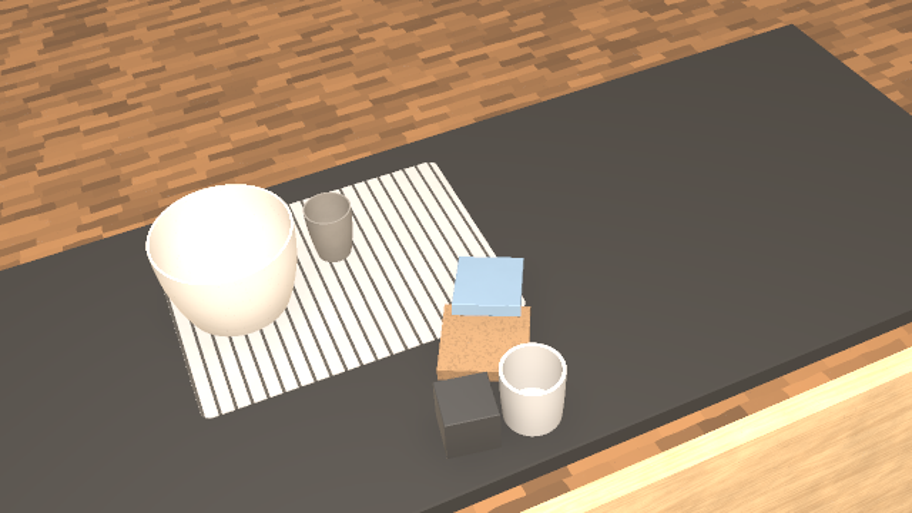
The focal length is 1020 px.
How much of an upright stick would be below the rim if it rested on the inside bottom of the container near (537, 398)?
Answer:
~6.6 centimeters
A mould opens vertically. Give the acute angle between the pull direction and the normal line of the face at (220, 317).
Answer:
~79°
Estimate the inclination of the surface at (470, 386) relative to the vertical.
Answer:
~90°
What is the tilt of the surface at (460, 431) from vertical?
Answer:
~1°
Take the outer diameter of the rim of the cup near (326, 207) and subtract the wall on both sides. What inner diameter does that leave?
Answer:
~5.3 centimeters
